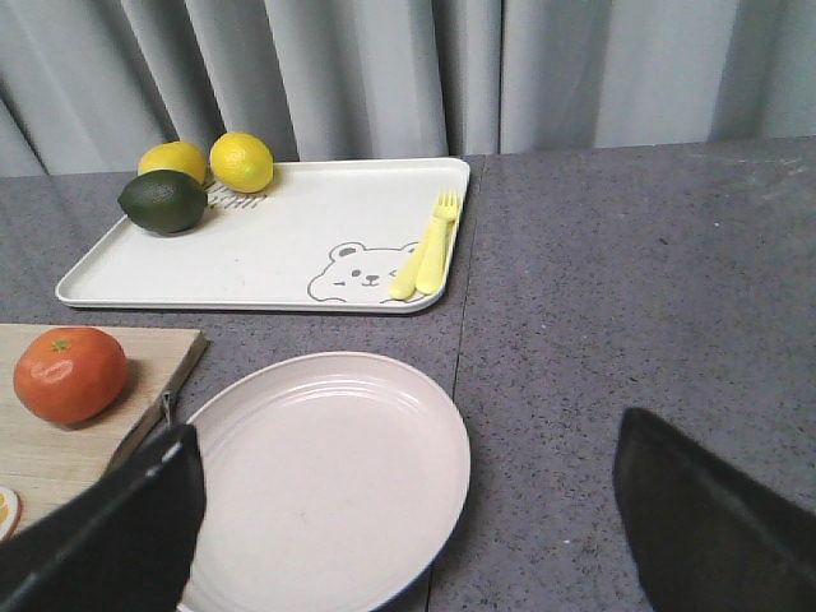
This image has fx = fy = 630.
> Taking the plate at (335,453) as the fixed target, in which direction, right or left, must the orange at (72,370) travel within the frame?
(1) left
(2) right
(2) right
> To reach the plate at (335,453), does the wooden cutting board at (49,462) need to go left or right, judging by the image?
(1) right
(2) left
(1) right
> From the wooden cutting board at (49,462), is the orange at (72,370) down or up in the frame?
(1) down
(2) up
(2) up
